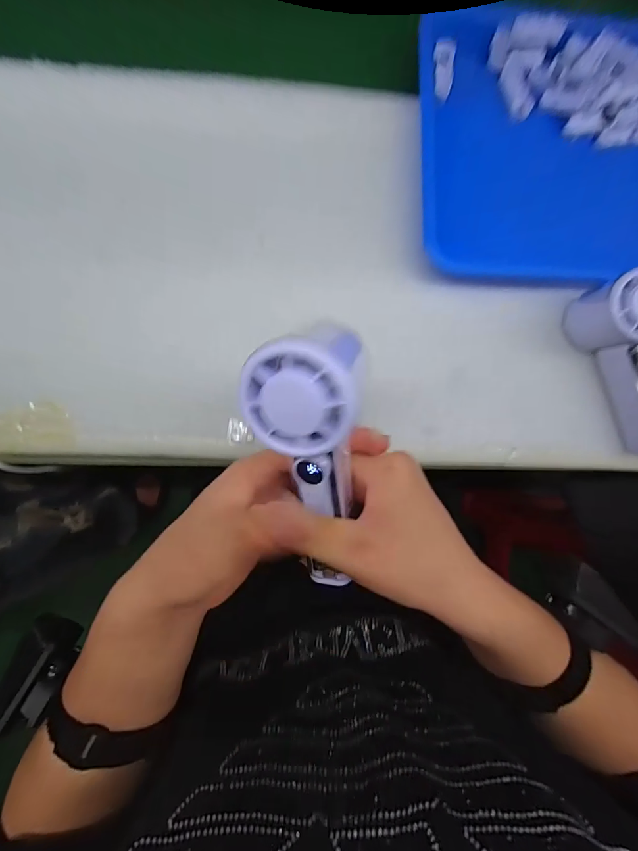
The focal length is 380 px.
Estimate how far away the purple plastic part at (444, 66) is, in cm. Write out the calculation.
Endpoints: (446, 38), (440, 101)
Actual size ≈ 6.0 cm
Size in the image = √((446 - 440)² + (101 - 38)²) = 63 px
Depth = focal length × actual size / size in the image = 380 × 6.0 / 63 = 36.2 cm
